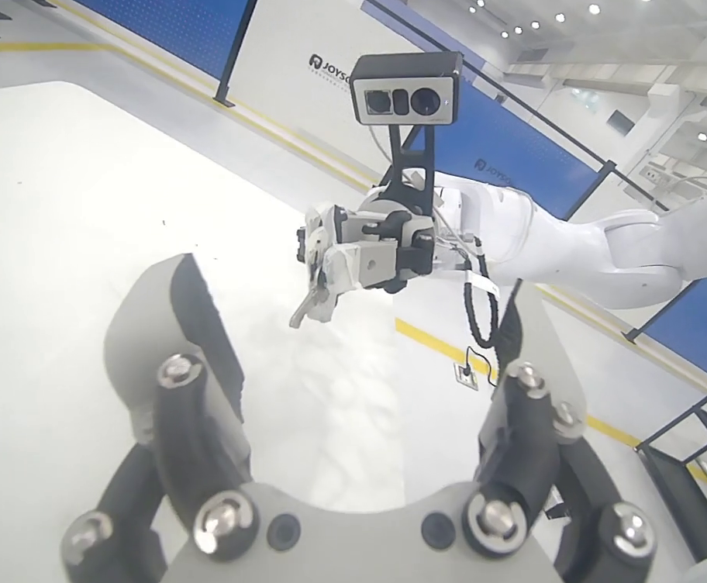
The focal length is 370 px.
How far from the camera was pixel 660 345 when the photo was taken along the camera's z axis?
3.488 m

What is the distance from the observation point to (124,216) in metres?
0.401

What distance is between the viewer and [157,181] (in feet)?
1.575

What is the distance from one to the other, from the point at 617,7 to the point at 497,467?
639.5cm

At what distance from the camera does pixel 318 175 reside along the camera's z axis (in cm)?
276.3

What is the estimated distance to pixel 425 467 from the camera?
1189 mm

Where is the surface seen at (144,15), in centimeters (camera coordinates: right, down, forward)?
(-146.6, -192.5, 247.1)

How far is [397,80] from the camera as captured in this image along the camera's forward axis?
0.214m

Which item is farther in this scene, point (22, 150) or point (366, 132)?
point (366, 132)

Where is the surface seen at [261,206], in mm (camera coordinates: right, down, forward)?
(-143, -132, 580)

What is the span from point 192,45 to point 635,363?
13.930 ft

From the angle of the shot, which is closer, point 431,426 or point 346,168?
point 431,426

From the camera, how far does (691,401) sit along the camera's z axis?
2.877 meters

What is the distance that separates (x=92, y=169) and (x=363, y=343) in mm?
379

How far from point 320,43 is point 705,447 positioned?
134.51 inches

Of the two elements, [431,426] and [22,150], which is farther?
[431,426]

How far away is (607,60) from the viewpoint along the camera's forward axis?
16.036 feet

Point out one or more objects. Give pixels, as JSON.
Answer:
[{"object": "key", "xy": [308, 305]}]
